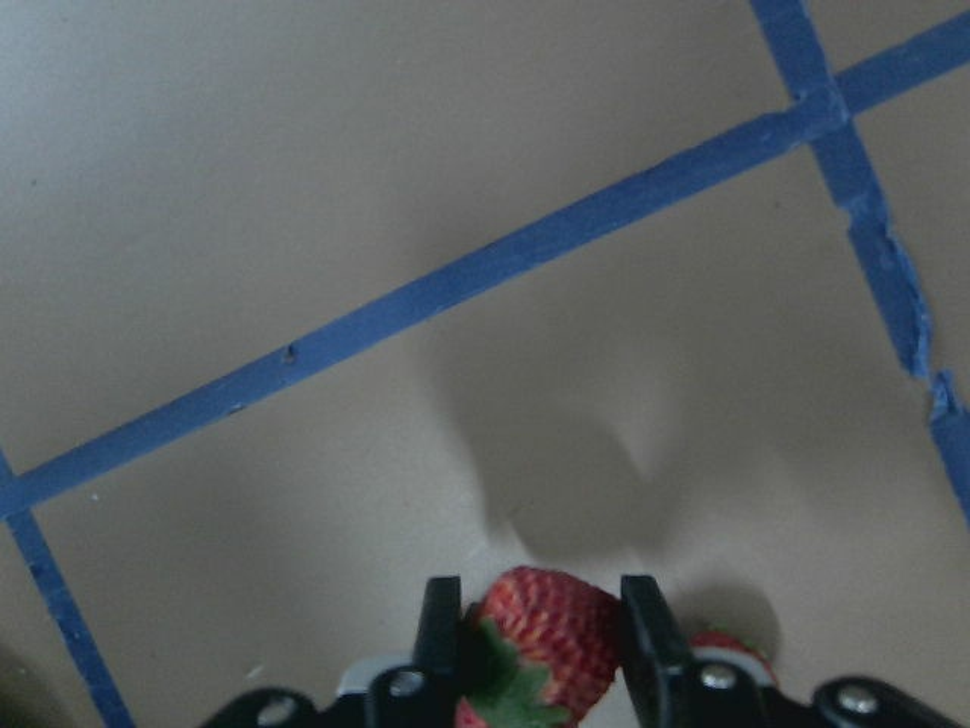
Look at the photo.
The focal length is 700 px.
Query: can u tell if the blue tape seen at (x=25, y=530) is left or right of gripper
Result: left
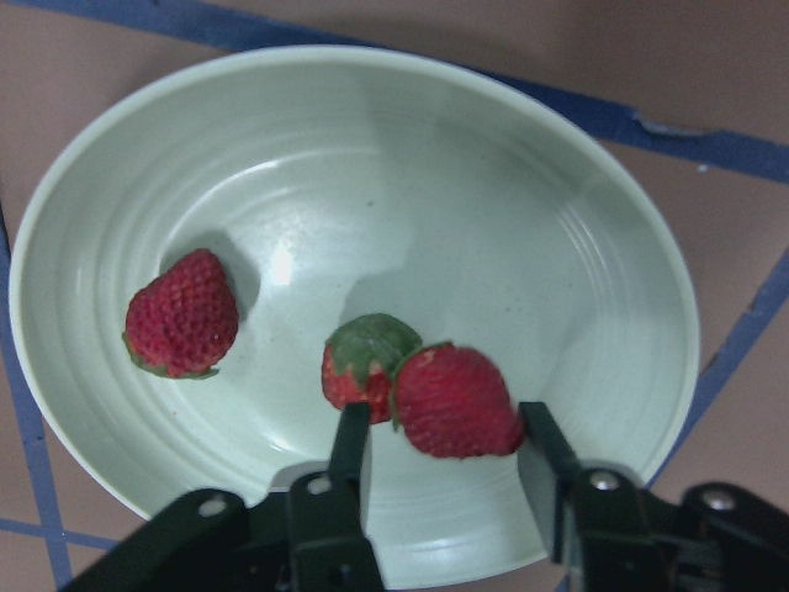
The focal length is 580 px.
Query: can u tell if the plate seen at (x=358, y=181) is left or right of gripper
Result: left
